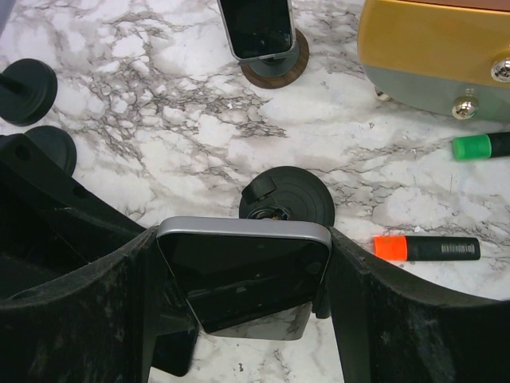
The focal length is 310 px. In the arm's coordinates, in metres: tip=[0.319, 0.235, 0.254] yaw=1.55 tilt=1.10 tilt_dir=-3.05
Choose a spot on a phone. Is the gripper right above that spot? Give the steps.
Phone: pixel (259, 25)
Where the gripper would land: (245, 234)
Error right in the image ≈ -0.021 m, after correcting for the viewing angle (in raw pixels, the point is right of the landing spot)
Error up in the image ≈ 0.238 m
Image right, in the arm's axes = (cos(yaw), sin(yaw)) = (cos(1.55), sin(1.55)) = (0.021, 1.000)
Image up, in the arm's axes = (-sin(yaw), cos(yaw)) = (-1.000, 0.021)
Move = error right × image right + error up × image up = -0.021 × (0.021, 1.000) + 0.238 × (-1.000, 0.021) = (-0.238, -0.016) m
Goal = tip + move = (0.319, 0.235) + (-0.238, -0.016) = (0.081, 0.219) m
Distance to move = √((-0.238)² + (-0.016)²) = 0.239 m
Lined up (within 0.02 m)? 0.239 ≥ 0.02, so no
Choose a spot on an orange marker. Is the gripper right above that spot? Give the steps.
Orange marker: pixel (401, 247)
Where the gripper would land: (245, 234)
Error right in the image ≈ 0.113 m
Error up in the image ≈ 0.001 m
Image right, in the arm's axes = (cos(yaw), sin(yaw)) = (cos(1.55), sin(1.55)) = (0.021, 1.000)
Image up, in the arm's axes = (-sin(yaw), cos(yaw)) = (-1.000, 0.021)
Move = error right × image right + error up × image up = 0.113 × (0.021, 1.000) + 0.001 × (-1.000, 0.021) = (0.001, 0.113) m
Goal = tip + move = (0.319, 0.235) + (0.001, 0.113) = (0.320, 0.348) m
Distance to move = √(0.001² + 0.113²) = 0.113 m
Lined up (within 0.02 m)? 0.113 ≥ 0.02, so no
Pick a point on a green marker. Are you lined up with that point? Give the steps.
Green marker: pixel (491, 145)
Where the gripper would land: (245, 234)
Error right in the image ≈ 0.215 m
Error up in the image ≈ 0.107 m
Image right, in the arm's axes = (cos(yaw), sin(yaw)) = (cos(1.55), sin(1.55)) = (0.021, 1.000)
Image up, in the arm's axes = (-sin(yaw), cos(yaw)) = (-1.000, 0.021)
Move = error right × image right + error up × image up = 0.215 × (0.021, 1.000) + 0.107 × (-1.000, 0.021) = (-0.102, 0.217) m
Goal = tip + move = (0.319, 0.235) + (-0.102, 0.217) = (0.217, 0.452) m
Distance to move = √((-0.102)² + 0.217²) = 0.240 m
Lined up (within 0.02 m)? 0.240 ≥ 0.02, so no
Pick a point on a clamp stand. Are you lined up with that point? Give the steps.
Clamp stand: pixel (269, 73)
Where the gripper would land: (245, 234)
Error right in the image ≈ -0.025 m, after correcting for the viewing angle (in raw pixels, the point is right of the landing spot)
Error up in the image ≈ 0.231 m
Image right, in the arm's axes = (cos(yaw), sin(yaw)) = (cos(1.55), sin(1.55)) = (0.021, 1.000)
Image up, in the arm's axes = (-sin(yaw), cos(yaw)) = (-1.000, 0.021)
Move = error right × image right + error up × image up = -0.025 × (0.021, 1.000) + 0.231 × (-1.000, 0.021) = (-0.232, -0.020) m
Goal = tip + move = (0.319, 0.235) + (-0.232, -0.020) = (0.087, 0.215) m
Distance to move = √((-0.232)² + (-0.020)²) = 0.233 m
Lined up (within 0.02 m)? 0.233 ≥ 0.02, so no
